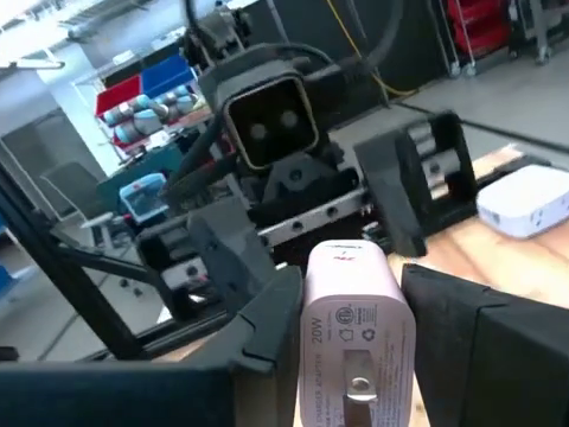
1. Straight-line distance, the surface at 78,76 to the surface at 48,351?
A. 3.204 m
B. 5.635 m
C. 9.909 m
A
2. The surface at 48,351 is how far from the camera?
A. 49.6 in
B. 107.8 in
B
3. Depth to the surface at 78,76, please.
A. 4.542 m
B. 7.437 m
A
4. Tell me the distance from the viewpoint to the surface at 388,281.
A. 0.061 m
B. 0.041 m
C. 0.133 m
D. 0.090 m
D
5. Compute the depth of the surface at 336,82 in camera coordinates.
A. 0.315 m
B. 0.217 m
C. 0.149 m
B
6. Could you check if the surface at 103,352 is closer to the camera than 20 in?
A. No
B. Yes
A
